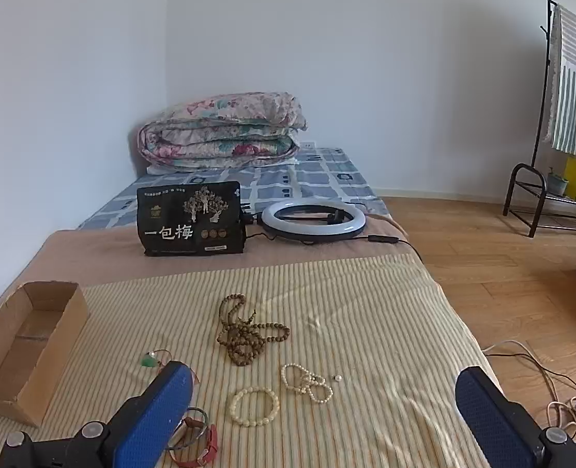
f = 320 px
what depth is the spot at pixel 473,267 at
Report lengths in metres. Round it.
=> approximately 1.20 m
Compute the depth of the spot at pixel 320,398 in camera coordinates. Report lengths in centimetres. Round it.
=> approximately 34 cm
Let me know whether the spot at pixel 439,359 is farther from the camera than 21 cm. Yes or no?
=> yes
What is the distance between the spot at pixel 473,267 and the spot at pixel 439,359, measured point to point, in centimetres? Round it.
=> approximately 101 cm
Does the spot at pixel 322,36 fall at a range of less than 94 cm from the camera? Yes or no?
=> no
